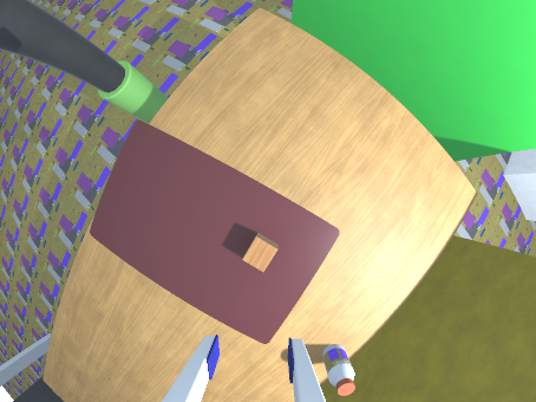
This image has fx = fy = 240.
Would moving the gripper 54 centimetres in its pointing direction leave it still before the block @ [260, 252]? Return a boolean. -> False
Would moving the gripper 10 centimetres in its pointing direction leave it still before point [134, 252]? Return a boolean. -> True
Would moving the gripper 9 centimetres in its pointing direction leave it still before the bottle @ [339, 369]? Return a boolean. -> True
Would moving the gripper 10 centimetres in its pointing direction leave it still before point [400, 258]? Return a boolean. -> True
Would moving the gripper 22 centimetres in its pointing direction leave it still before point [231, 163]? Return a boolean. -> True
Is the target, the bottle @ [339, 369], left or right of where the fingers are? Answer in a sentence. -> Aligning the TCP with the bottle @ [339, 369] requires a shift to the right.
